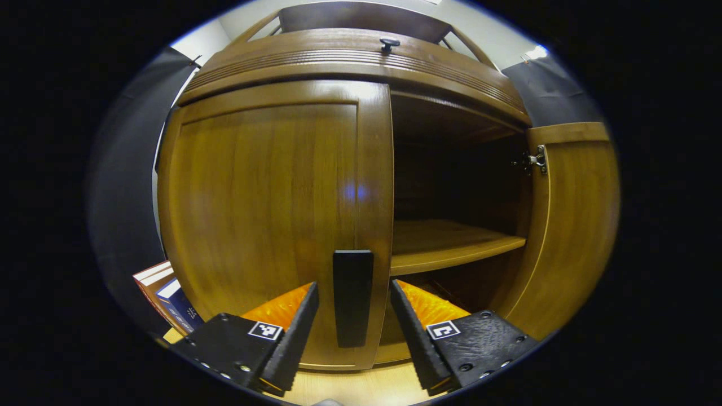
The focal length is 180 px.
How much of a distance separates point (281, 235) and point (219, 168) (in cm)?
9.2

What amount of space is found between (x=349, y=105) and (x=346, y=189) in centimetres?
8.6

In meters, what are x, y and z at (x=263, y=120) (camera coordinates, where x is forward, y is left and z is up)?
(0.127, 0.083, 0.085)

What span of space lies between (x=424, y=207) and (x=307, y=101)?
1.507 feet

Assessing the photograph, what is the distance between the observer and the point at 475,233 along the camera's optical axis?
0.27 metres

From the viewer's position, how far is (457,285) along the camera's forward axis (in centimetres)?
38.1

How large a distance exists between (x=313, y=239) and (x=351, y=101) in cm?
14.0

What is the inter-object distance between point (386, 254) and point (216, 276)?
0.584ft

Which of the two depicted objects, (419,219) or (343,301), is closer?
(343,301)

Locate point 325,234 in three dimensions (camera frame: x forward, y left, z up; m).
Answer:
(0.142, 0.026, -0.027)

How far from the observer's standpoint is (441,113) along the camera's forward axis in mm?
197

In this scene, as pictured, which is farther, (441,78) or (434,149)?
(434,149)

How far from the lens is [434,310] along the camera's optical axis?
0.08 metres

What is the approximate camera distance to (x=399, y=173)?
48.6 cm

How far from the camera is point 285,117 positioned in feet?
0.43

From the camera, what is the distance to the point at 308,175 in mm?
138

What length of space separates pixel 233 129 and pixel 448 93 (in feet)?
0.76

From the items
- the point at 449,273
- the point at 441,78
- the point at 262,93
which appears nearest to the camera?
the point at 262,93

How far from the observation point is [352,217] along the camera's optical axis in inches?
5.64

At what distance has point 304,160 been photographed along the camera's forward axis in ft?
0.45

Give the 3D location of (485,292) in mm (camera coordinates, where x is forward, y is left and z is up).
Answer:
(269, -271, -212)

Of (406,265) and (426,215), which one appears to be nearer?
(406,265)

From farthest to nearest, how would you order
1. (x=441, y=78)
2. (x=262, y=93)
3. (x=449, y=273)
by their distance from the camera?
(x=449, y=273) > (x=441, y=78) > (x=262, y=93)
